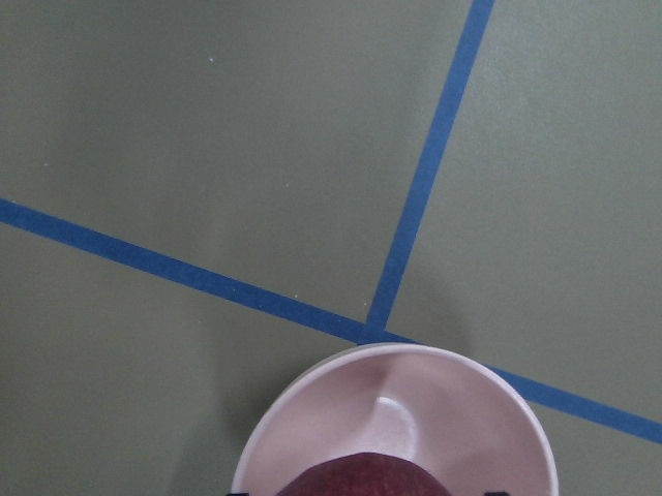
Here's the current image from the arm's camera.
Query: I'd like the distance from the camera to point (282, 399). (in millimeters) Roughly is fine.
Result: 177 mm
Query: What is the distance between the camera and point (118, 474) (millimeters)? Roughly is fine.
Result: 217 mm
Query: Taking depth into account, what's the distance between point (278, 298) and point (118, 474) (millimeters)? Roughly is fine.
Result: 108 mm
